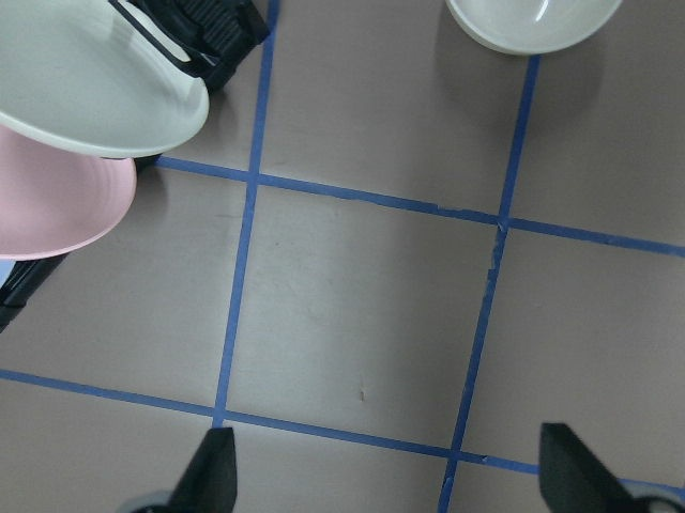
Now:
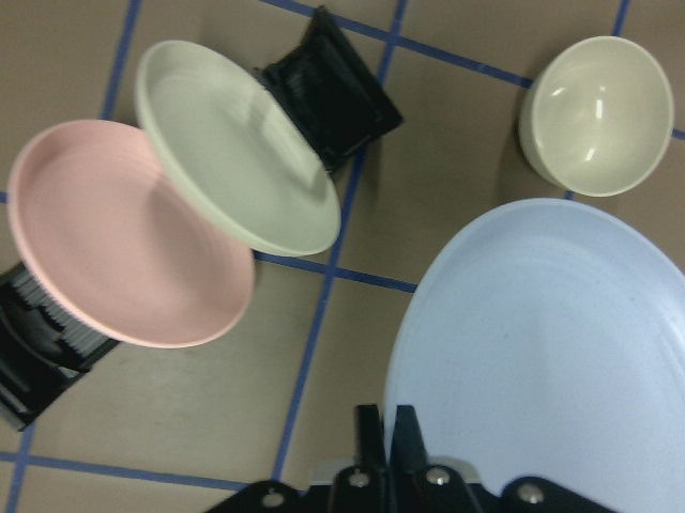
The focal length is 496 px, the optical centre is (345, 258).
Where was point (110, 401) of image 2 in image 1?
out of view
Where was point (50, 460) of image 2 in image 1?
out of view
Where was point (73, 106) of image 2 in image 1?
out of view
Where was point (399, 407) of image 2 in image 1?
on the gripper
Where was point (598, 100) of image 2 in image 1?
out of view
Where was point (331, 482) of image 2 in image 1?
on the gripper
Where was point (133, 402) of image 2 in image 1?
out of view
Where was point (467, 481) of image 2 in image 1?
on the gripper
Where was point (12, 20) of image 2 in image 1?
out of view
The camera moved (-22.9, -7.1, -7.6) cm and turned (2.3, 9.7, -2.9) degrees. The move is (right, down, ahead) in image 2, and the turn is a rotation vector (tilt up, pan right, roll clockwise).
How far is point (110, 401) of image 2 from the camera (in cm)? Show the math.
In image 1: out of view, so can't triangulate
Depth ≈ 49.4 cm
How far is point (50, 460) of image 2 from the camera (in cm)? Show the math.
In image 1: out of view, so can't triangulate
Depth ≈ 49.1 cm
